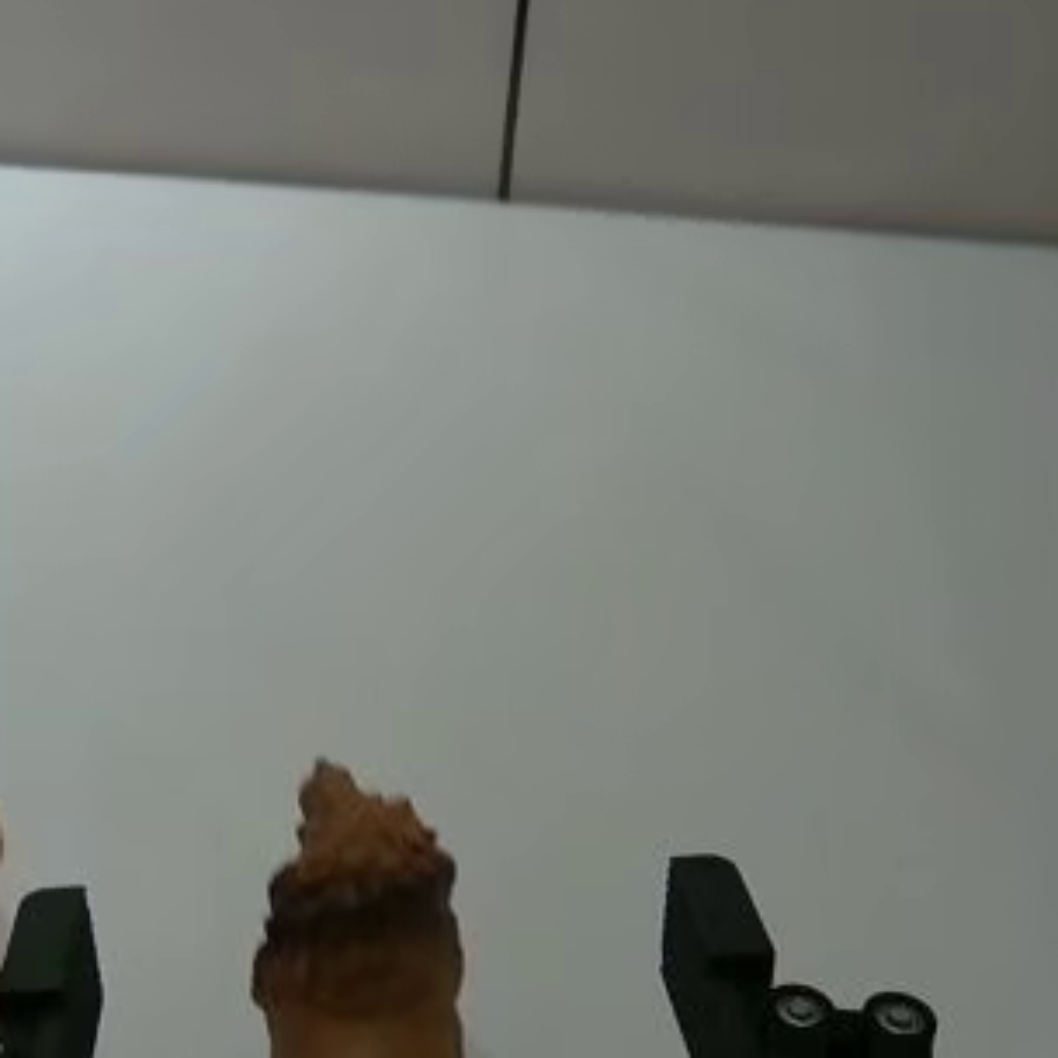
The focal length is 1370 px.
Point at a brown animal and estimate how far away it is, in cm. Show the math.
Location: (359, 962)
Edge pixels: (254, 981), (459, 981)
Span in the image = 459 - 254 = 205 px
Actual span: about 3.1 cm
Distance from the camera = focal length * actual span / span in the image = 1370 * 3.1 / 205 = 20.7 cm
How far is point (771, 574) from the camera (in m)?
0.376
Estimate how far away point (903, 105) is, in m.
0.498
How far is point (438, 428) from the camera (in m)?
0.423
